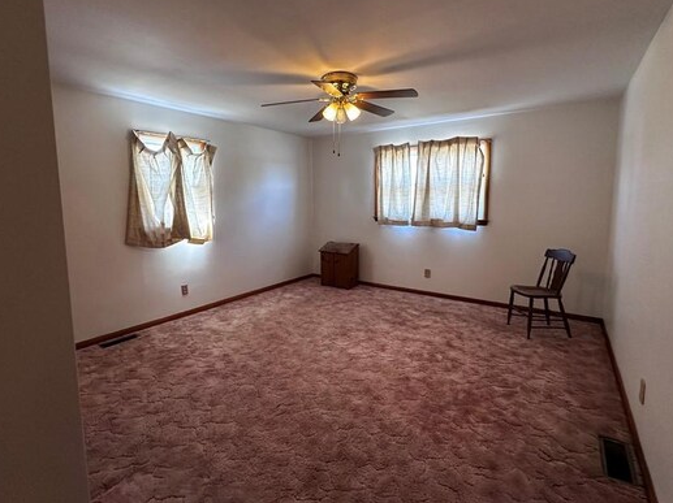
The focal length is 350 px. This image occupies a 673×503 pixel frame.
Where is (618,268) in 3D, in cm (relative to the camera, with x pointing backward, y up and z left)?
(-286, -13, -228)

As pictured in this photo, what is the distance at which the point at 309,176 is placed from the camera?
5.65 m

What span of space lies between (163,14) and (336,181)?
381 cm

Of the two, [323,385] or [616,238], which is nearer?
[323,385]

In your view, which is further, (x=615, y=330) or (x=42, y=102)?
(x=615, y=330)

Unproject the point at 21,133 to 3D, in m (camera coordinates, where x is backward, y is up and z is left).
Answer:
(-0.65, 0.22, 0.59)

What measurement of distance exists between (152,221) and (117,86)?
4.13 ft

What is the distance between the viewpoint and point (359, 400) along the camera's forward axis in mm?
2420

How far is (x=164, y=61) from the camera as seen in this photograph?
2.35 metres

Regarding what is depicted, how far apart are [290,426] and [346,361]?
34.9 inches

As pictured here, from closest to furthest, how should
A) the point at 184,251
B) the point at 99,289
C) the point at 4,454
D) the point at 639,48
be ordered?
the point at 4,454
the point at 639,48
the point at 99,289
the point at 184,251

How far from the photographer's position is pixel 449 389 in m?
2.55

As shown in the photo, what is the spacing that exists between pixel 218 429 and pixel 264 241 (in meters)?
3.11

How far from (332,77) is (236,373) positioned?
236cm

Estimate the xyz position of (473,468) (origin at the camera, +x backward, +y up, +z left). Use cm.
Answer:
(-184, -109, -69)

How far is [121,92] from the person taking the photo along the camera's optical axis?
3.12 m

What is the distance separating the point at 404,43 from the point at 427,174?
100 inches

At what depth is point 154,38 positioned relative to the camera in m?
2.00

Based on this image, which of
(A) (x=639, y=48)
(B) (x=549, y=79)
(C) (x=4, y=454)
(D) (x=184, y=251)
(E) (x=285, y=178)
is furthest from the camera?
(E) (x=285, y=178)

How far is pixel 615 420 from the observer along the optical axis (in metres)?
2.21

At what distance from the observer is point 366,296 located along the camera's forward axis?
4.80m

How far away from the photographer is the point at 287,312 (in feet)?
13.7
